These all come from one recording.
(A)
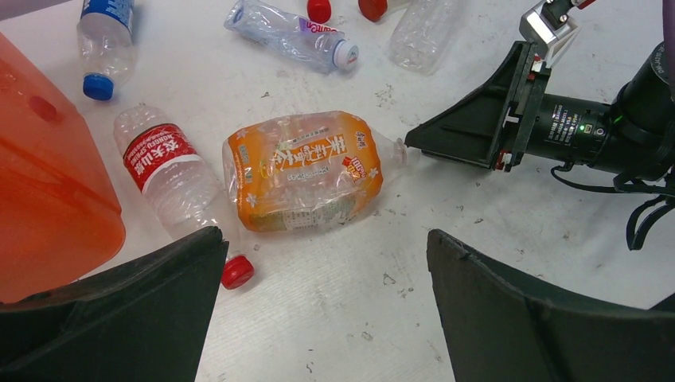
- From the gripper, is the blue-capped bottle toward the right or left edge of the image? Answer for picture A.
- Left
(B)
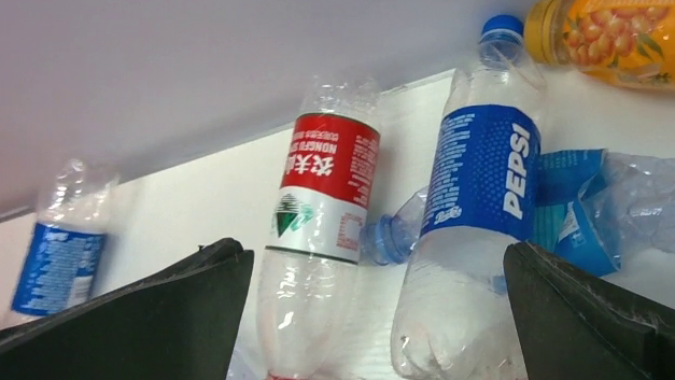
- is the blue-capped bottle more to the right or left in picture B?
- Right
